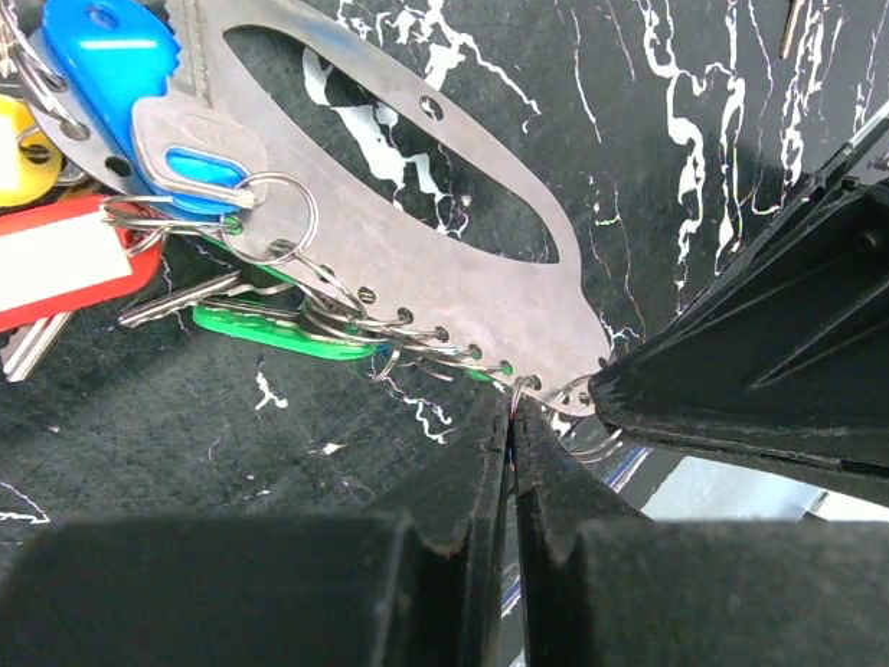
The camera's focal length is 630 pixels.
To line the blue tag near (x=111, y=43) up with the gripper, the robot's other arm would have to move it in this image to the right.
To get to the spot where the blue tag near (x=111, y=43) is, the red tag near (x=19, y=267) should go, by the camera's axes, 23 mm right, 41 mm up and 7 mm back.
